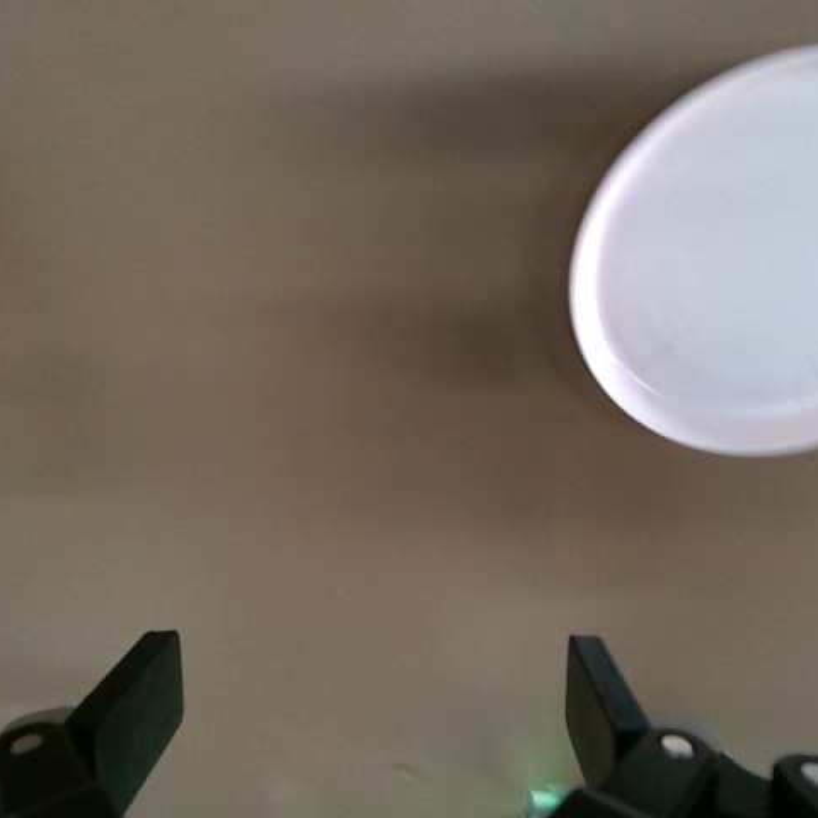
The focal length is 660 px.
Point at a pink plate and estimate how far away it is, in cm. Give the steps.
Pixel: (767, 246)
Endpoints: (766, 57), (766, 455)
Size in the image = 455 - 57 = 398 px
True size ≈ 18.8 cm
Depth = focal length · true size / size in the image = 660 · 18.8 / 398 = 31.2 cm
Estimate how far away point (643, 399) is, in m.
0.342
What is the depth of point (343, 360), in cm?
36.3
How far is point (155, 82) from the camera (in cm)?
30.0
